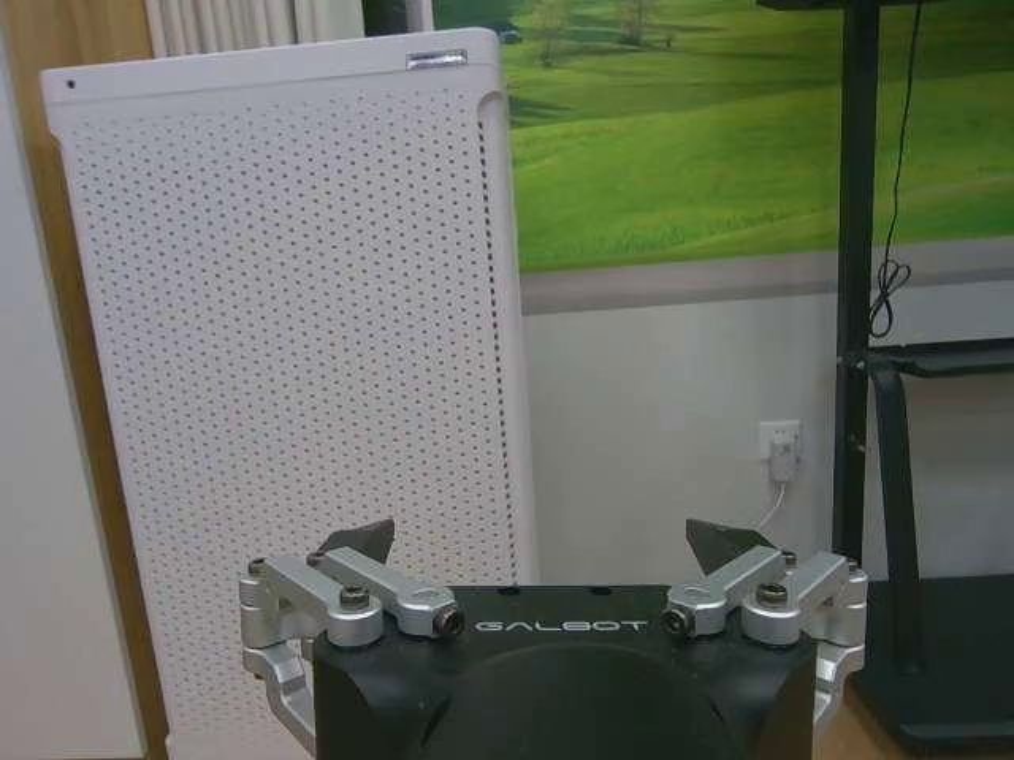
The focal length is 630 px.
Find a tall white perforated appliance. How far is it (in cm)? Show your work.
Pixel: (293, 212)
Opposite edges: (110, 420), (523, 378)
Size in the image = √((523 - 110)² + (420 - 378)²) = 415 px
Actual size ≈ 54.6 cm
Distance from the camera = focal length · actual size / size in the image = 630 · 54.6 / 415 = 82.9 cm
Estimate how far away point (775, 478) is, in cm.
129.7
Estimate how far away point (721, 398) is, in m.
1.296
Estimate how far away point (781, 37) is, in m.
1.156
